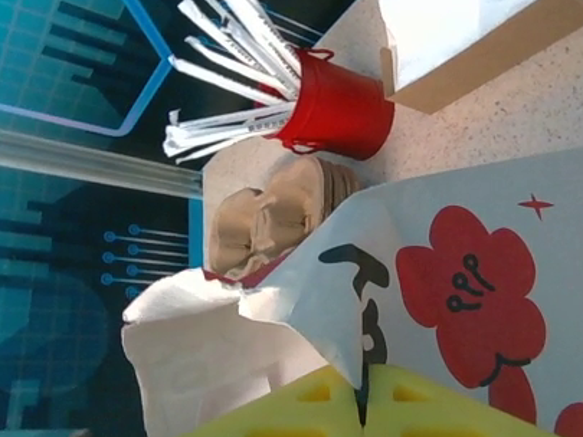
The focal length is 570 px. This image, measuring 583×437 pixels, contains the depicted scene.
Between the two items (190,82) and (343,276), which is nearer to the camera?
(343,276)

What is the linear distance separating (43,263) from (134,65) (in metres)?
0.337

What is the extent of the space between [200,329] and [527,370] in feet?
0.258

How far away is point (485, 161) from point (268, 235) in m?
0.232

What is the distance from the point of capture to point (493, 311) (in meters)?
0.124

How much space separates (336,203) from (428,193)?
1.279 ft

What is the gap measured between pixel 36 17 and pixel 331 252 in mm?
731

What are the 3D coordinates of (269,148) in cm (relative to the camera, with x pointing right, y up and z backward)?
(-2.9, 10.0, -81.2)

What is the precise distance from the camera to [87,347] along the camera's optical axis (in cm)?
88.6

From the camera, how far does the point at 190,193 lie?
106.8cm

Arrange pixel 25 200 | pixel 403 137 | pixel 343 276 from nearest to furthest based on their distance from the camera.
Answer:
pixel 343 276, pixel 403 137, pixel 25 200

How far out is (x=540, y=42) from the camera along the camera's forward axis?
41.7 centimetres

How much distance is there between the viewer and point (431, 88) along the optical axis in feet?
1.584

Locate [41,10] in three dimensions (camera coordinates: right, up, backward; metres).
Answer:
(-0.303, 0.254, -0.706)

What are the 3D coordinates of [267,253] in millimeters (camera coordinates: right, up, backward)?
(-23, -35, -581)

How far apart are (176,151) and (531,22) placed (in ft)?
1.126

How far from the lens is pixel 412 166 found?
54.2 centimetres

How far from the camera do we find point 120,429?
0.864 m

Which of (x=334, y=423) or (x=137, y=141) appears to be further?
(x=137, y=141)

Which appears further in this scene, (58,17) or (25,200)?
(25,200)

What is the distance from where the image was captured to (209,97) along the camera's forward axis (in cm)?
87.0

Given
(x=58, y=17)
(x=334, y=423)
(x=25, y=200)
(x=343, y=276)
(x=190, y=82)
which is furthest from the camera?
(x=25, y=200)

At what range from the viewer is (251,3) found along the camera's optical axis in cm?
52.1
